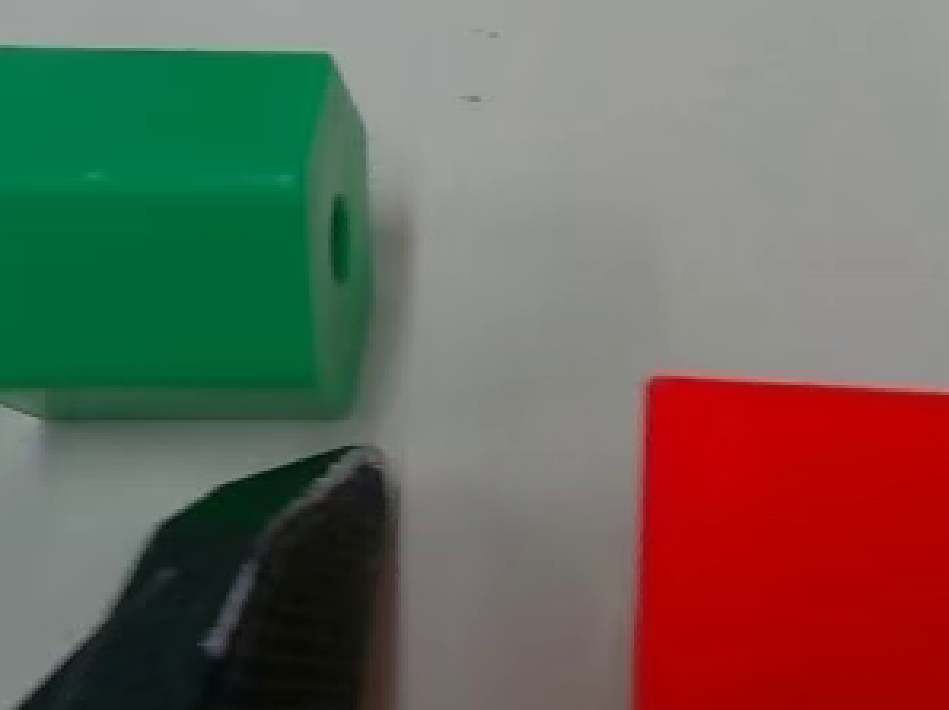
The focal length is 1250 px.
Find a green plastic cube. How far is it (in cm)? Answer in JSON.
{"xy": [148, 227], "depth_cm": 9.5}
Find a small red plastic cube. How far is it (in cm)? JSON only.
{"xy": [899, 663], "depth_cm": 7.0}
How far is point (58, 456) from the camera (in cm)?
11.4
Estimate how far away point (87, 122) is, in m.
0.10
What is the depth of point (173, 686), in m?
0.06
